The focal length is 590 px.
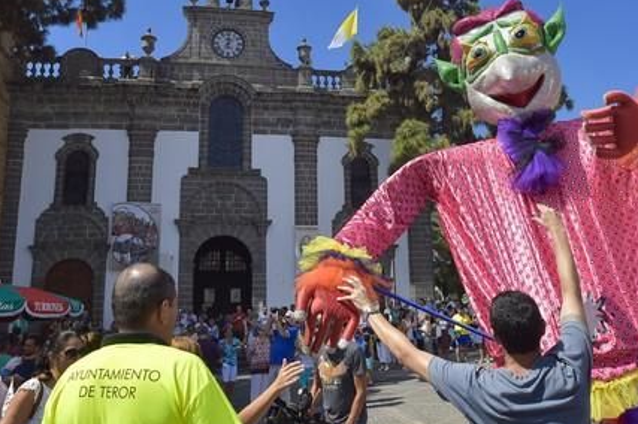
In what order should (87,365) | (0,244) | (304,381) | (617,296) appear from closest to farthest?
1. (87,365)
2. (617,296)
3. (304,381)
4. (0,244)

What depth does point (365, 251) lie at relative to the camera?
2643 mm

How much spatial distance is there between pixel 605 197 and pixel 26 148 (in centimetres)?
1743

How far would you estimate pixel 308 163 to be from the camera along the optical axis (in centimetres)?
1816

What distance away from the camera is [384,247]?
288 centimetres

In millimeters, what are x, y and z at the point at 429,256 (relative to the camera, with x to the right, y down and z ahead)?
(3288, 1328, 18114)

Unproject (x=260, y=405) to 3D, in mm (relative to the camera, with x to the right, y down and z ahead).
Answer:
(-241, 792, 2399)

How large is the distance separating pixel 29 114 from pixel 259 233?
7.80 metres

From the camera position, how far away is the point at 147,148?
17.3 m

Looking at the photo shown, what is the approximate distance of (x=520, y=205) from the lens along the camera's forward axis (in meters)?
2.67

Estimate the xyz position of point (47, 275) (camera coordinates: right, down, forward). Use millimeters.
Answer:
(-7765, 1813, 16204)

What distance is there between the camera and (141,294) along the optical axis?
6.50 feet

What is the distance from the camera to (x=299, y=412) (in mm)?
3481

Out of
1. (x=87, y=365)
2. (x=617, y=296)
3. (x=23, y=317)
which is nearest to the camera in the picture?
(x=87, y=365)

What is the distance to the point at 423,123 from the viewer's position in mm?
16136

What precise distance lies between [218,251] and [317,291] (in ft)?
51.9

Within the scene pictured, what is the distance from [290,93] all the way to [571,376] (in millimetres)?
17063

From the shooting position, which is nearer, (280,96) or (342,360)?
(342,360)

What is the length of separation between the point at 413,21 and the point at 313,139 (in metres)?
4.49

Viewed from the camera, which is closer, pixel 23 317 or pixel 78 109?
pixel 23 317

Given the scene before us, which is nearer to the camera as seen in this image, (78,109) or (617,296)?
(617,296)

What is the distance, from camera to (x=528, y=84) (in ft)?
9.31

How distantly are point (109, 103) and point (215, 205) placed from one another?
4520mm
